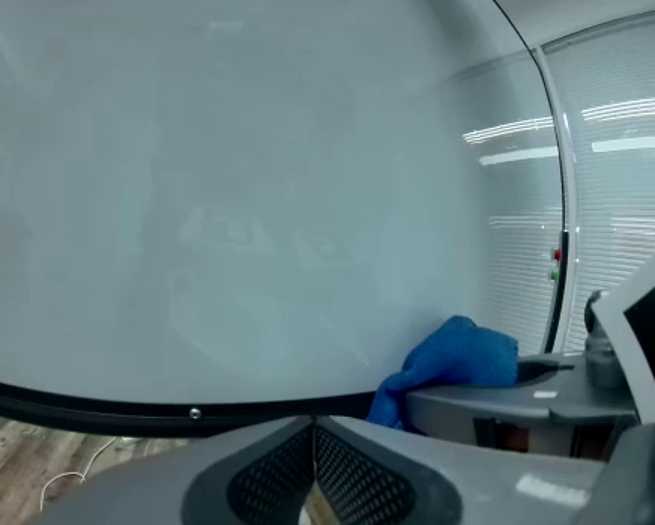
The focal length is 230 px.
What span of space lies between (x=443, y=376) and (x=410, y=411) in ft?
0.10

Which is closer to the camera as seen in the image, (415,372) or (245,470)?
(245,470)

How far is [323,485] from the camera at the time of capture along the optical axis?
0.08 m

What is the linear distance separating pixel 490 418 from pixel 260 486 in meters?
0.10

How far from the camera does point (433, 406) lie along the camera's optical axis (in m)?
0.10

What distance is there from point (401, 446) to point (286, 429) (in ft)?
0.16

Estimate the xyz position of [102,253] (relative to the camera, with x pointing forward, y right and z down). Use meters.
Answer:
(0.120, -0.158, -0.013)

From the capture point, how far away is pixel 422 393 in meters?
0.12

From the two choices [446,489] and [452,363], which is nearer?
[446,489]

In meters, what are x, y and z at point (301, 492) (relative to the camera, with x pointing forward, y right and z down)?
(0.071, -0.011, 0.105)

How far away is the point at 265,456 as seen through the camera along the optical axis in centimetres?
5.8

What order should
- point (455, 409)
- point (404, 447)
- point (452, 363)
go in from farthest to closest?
point (452, 363), point (455, 409), point (404, 447)

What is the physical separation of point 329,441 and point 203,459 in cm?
5.1

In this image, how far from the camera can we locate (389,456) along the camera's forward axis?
56 mm

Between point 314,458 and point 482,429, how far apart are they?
0.262 ft

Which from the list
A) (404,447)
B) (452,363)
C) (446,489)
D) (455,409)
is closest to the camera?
(446,489)

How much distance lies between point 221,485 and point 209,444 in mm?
25

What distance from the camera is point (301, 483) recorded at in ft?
0.24

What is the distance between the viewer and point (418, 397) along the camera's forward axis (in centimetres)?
11.4

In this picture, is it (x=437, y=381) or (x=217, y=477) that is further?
(x=437, y=381)

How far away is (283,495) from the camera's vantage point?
0.06 meters

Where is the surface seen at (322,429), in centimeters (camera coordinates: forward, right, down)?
(8.3, -0.1, 7.3)

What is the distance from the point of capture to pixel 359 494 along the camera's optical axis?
0.06 meters
